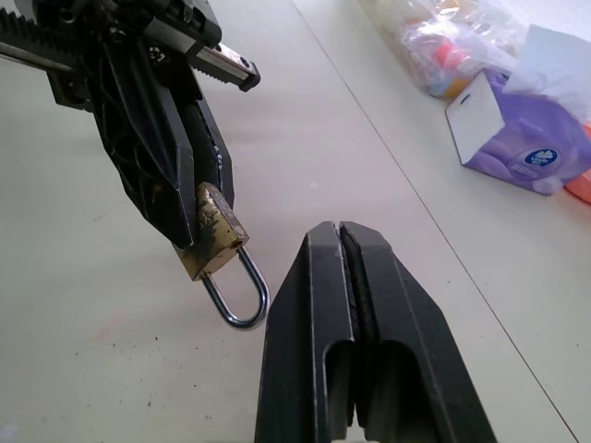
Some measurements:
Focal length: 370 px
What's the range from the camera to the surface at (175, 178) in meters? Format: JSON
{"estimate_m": 0.107}

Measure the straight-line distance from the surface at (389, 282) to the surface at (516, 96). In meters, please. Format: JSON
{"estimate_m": 0.336}

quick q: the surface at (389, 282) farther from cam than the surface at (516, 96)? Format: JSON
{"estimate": false}

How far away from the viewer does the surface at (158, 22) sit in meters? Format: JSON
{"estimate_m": 0.117}

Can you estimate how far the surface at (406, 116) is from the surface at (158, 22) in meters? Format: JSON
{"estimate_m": 0.290}

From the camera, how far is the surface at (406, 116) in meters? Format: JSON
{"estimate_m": 0.358}

